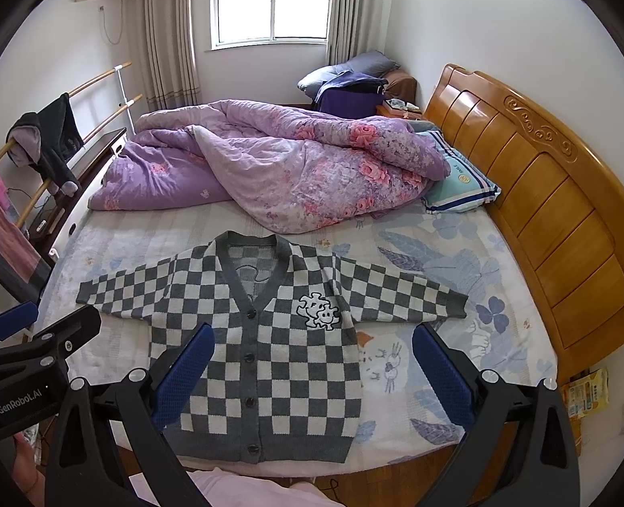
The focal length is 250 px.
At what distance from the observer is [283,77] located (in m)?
2.50

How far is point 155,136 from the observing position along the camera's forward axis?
1.06 m

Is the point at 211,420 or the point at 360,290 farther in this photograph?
the point at 360,290

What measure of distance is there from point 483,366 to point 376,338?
367mm

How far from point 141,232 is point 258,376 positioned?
700mm

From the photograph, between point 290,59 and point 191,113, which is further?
point 290,59

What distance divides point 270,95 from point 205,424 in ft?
10.73

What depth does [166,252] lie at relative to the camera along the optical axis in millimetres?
759

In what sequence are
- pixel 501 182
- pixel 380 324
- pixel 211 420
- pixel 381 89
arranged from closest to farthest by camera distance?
pixel 211 420 < pixel 380 324 < pixel 501 182 < pixel 381 89

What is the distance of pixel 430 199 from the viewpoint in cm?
97.6

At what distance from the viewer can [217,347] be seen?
0.58m

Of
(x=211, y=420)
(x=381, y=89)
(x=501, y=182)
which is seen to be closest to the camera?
(x=211, y=420)

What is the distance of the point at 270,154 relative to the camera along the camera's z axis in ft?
2.94

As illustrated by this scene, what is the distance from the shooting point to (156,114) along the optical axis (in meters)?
1.12

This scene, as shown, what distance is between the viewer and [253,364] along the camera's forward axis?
0.56 m

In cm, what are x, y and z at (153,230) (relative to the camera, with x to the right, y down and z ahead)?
(-60.6, -9.2, 81.5)

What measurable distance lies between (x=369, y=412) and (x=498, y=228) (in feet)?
3.19

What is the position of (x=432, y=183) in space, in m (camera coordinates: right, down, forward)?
(0.534, -0.309, 0.984)

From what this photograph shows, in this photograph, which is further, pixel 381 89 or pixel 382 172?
pixel 381 89

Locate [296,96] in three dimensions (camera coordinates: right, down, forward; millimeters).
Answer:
(-193, -1989, 2703)

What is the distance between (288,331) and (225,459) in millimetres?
377

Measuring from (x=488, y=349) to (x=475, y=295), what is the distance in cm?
20.2

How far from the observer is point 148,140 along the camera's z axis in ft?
3.48
